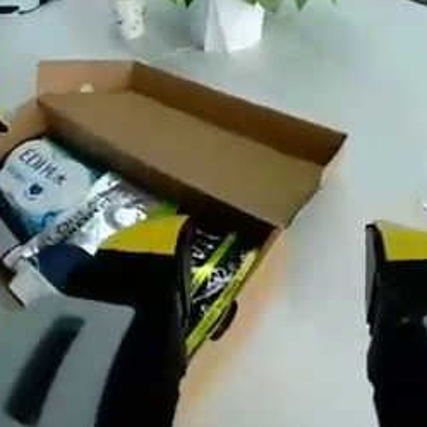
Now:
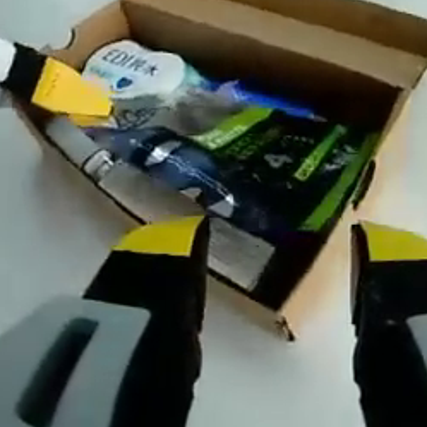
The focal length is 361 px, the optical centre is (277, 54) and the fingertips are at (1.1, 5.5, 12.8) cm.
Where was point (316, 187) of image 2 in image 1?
[197, 308]
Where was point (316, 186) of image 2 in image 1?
[197, 306]
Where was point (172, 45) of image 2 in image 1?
[84, 148]
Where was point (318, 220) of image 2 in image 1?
[191, 344]
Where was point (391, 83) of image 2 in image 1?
[268, 220]
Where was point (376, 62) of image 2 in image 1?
[267, 181]
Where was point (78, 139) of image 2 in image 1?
out of view
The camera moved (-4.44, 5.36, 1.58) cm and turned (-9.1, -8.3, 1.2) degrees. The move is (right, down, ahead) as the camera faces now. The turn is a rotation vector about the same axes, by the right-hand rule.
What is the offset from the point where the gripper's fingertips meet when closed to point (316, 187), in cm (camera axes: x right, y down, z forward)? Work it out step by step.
Match in image 1: (197, 308)
Lens distortion: too large to triangulate
Depth by eye ~ 16.7 cm
Right of the camera ~ 1.9 cm
Down from the camera ~ 6.5 cm
Offset = (right, down, depth) - fingertips = (1.9, 6.5, 16.7) - (1.1, 5.5, 12.8) = (0.8, 1.0, 3.9) cm
If I closed now, would that point be between the fingertips? no
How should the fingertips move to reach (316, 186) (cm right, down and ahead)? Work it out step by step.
Match in image 1: (197, 306)
Lens distortion: too large to triangulate
Depth by eye ~ 16.8 cm
Right of the camera ~ 1.9 cm
Down from the camera ~ 6.4 cm
Offset = (right, down, depth) - fingertips = (1.9, 6.4, 16.8) - (1.1, 5.5, 12.8) = (0.8, 0.9, 4.0) cm
If I closed now, would that point be between the fingertips? no
